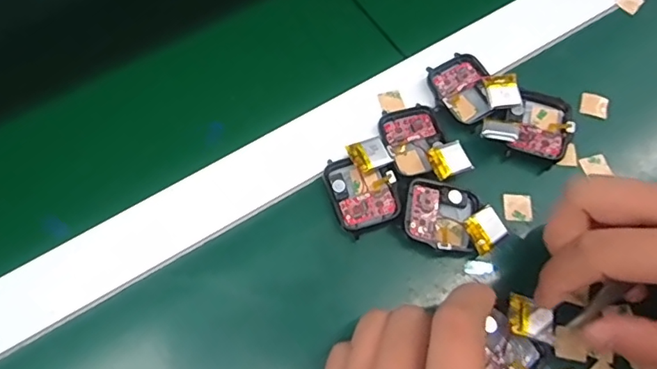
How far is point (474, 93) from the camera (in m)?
0.308
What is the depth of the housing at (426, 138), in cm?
29.8
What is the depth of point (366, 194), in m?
0.281
